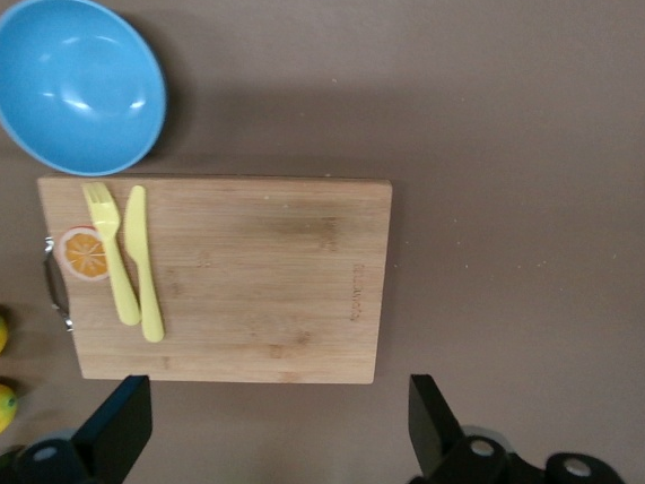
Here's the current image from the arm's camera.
Q1. To grab the orange at column 83, row 258, do I steer left or right?
A1. Left.

Q2. Tool tip moves 400 mm along its heading. Still short of the orange at column 83, row 258 afterwards?
A2. No.

